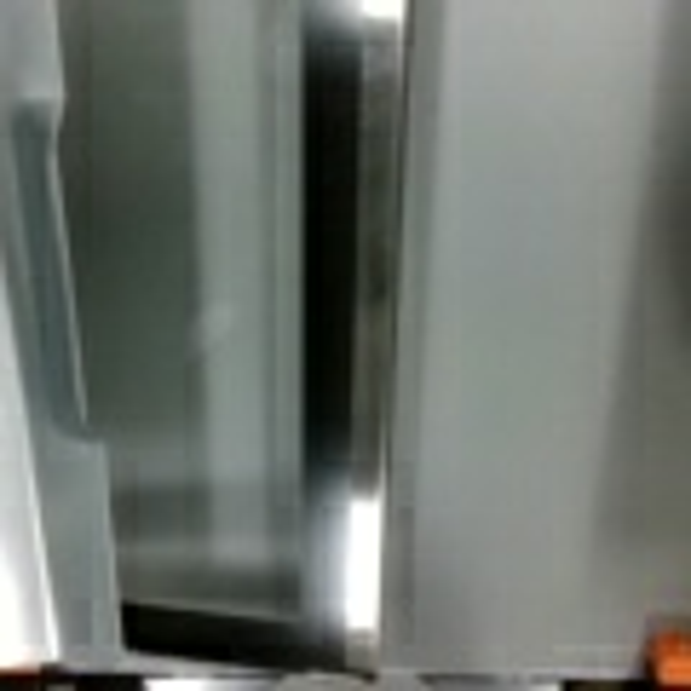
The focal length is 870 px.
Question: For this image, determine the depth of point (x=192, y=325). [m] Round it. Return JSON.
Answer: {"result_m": 0.32}

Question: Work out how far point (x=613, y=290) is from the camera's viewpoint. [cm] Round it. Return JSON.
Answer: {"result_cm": 32}

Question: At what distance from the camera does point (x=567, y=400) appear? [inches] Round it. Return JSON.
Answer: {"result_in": 13}

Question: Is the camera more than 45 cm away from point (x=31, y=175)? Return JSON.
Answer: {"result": false}

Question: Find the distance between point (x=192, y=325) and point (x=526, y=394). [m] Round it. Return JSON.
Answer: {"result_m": 0.13}

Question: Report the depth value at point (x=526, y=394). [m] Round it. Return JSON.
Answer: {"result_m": 0.34}

